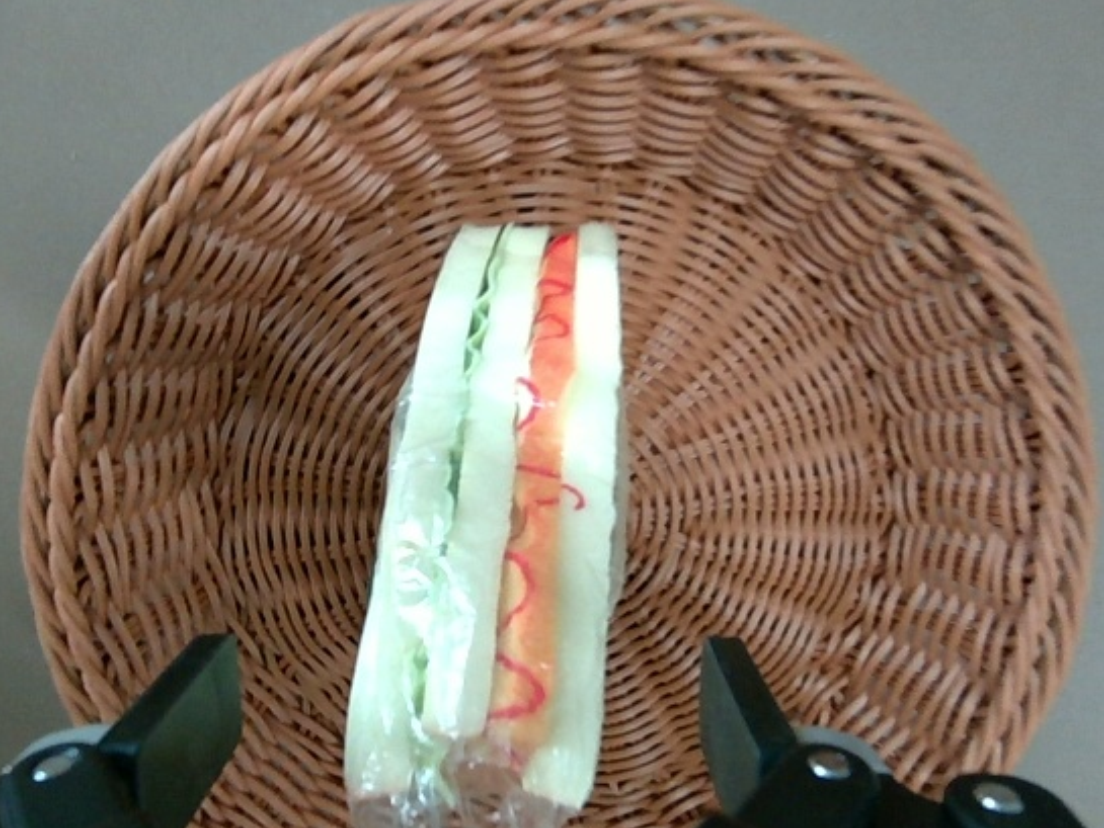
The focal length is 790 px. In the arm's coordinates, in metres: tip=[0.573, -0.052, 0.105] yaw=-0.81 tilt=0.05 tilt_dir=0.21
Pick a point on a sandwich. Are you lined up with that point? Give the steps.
Sandwich: at (497, 551)
Where the gripper would land: (476, 648)
Offset right in the image ≈ 0.004 m
Offset up in the image ≈ 0.019 m
Image right, in the arm's axes = (cos(yaw), sin(yaw)) = (cos(-0.81), sin(-0.81)) = (0.689, -0.724)
Image up, in the arm's axes = (-sin(yaw), cos(yaw)) = (0.724, 0.689)
Move = offset right × image right + offset up × image up = 0.004 × (0.689, -0.724) + 0.019 × (0.724, 0.689) = (0.017, 0.010) m
New position = tip + move = (0.573, -0.052) + (0.017, 0.010) = (0.590, -0.042) m
Distance to move = √(0.017² + 0.010²) = 0.01972 m
Lined up (within 0.02 m)? 0.01972 < 0.02, so yes
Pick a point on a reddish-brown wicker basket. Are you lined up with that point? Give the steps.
Reddish-brown wicker basket: at (851, 349)
Where the gripper would land: (476, 648)
Offset right in the image ≈ 0.118 m
Offset up in the image ≈ 0.055 m
Image right, in the arm's axes = (cos(yaw), sin(yaw)) = (cos(-0.81), sin(-0.81)) = (0.689, -0.724)
Image up, in the arm's axes = (-sin(yaw), cos(yaw)) = (0.724, 0.689)
Move = offset right × image right + offset up × image up = 0.118 × (0.689, -0.724) + 0.055 × (0.724, 0.689) = (0.121, -0.048) m
New position = tip + move = (0.573, -0.052) + (0.121, -0.048) = (0.694, -0.100) m
Distance to move = √(0.121² + (-0.048)²) = 0.130 m
Lined up (within 0.02 m)? 0.130 ≥ 0.02, so no
